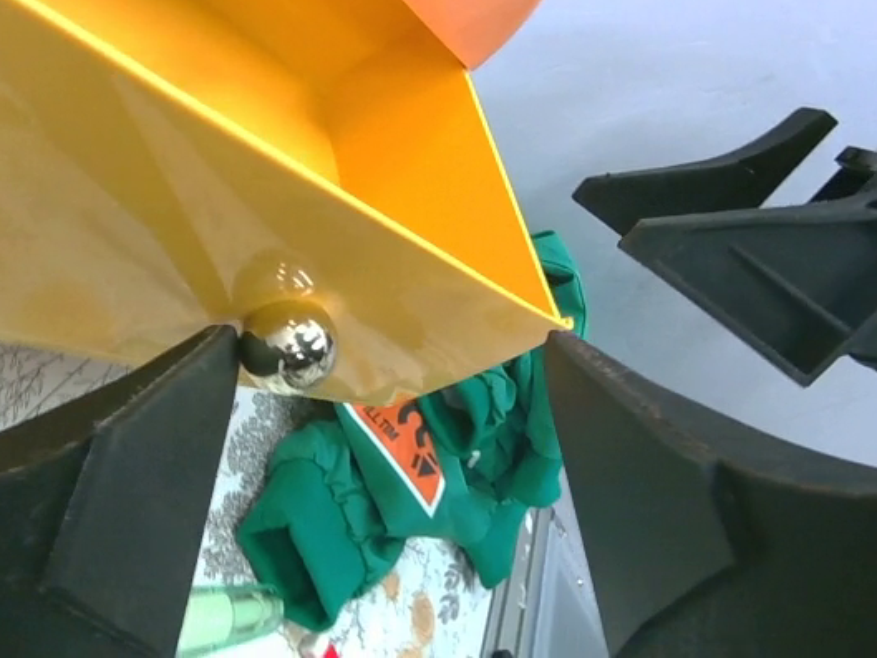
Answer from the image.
Along the tool axis, the green cloth at [327, 529] sits beyond the tool tip by 2cm.
The green highlighter has a depth from the camera of 27cm.
Right now, the drawer at [168, 120] is 7cm from the gripper tips.
Aligning the TCP with the green highlighter requires a shift to the left.
The lateral move that lines the hand up with the green cloth at [327, 529] is 3cm left.
